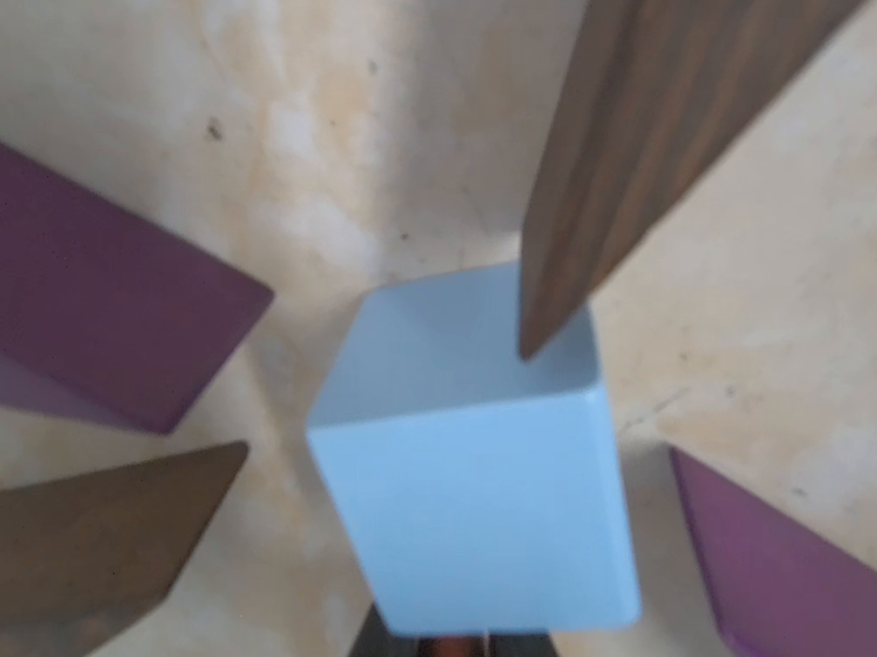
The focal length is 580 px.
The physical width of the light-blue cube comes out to 2.8 centimeters.
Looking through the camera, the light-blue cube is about 5.4 centimeters away.
